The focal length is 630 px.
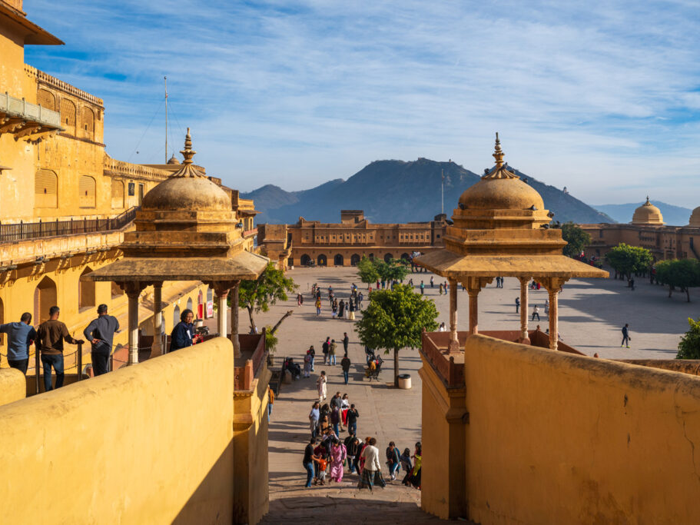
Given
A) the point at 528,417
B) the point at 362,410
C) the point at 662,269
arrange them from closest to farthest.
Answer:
the point at 528,417, the point at 362,410, the point at 662,269

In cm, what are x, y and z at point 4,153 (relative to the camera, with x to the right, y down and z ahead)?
(-913, -289, 1670)

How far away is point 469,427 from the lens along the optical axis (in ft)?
27.7

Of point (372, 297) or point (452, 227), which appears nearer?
point (452, 227)

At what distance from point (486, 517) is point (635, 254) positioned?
2122 inches

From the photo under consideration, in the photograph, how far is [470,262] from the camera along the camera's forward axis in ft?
32.6

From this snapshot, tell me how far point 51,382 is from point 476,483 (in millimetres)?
5807

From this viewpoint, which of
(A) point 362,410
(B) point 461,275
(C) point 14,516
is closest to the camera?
(C) point 14,516

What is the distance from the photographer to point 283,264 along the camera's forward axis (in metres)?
68.0

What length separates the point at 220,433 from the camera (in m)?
7.49

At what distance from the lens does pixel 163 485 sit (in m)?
5.42

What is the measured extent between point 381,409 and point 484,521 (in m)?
11.5

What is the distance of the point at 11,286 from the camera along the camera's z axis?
14265 mm

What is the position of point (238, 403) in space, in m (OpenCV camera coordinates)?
(-1.44, 1.82, 8.20)

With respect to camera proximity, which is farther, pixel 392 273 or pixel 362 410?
pixel 392 273

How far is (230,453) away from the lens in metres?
7.98

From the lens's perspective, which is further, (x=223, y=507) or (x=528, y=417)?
(x=223, y=507)

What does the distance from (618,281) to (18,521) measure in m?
60.0

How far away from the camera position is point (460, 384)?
28.0 feet

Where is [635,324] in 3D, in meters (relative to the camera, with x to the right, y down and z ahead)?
(15.23, 3.32, 34.00)

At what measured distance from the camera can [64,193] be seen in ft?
83.0

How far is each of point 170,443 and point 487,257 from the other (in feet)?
19.8

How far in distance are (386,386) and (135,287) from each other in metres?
14.4
